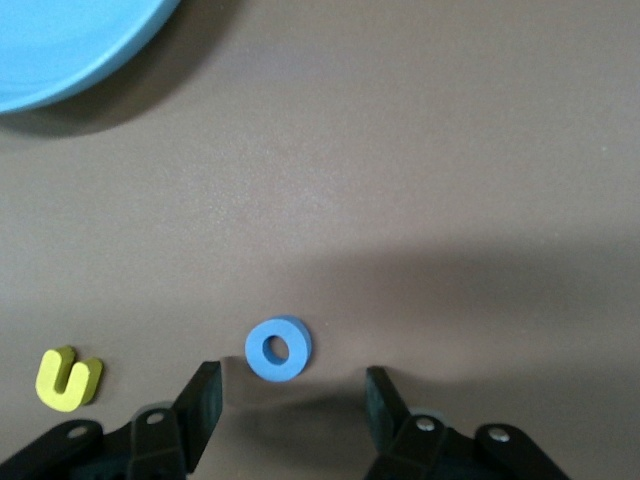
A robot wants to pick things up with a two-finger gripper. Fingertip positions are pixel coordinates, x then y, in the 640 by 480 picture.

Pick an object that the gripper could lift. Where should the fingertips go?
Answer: [[30, 357], [117, 398]]

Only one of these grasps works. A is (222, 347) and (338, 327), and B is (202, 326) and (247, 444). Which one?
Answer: A

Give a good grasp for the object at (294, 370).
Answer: [[239, 306], [324, 386]]

